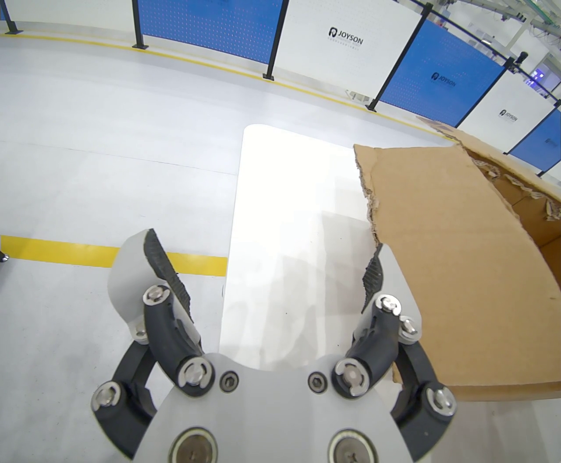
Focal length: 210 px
<question>Camera-to-point (93, 62) range? I need it in feet. Roughly is fine.</question>
<answer>Measured from the camera, point (93, 62) is 5 feet away.</answer>
<question>Next: depth of point (126, 60) minus depth of point (93, 265). I need it in feet. Roughly is fine.</question>
<answer>Measured from the camera, point (126, 60) sits behind point (93, 265) by 3 feet.</answer>
<question>Is point (435, 94) nearer the camera than point (459, 58) is?</question>
<answer>No.</answer>
<question>From the camera, how far is point (57, 165)? I need it in feet. Roughly is fine.</question>
<answer>From the look of it, point (57, 165) is 3 feet from the camera.</answer>
<question>Determine the distance from point (126, 60) to point (435, 94). I need it in feet. Roughly is fine.</question>
<answer>Point (126, 60) and point (435, 94) are 12 feet apart.</answer>
<question>Distance, point (459, 58) to point (93, 265)? I need it in feet. Roughly is fine.</question>
<answer>The actual distance between point (459, 58) and point (93, 265) is close to 13 feet.</answer>
<question>how far point (268, 298) from point (93, 62)
I need it in feet. Roughly is fine.</question>
<answer>The vector from point (268, 298) to point (93, 62) has a length of 8 feet.</answer>
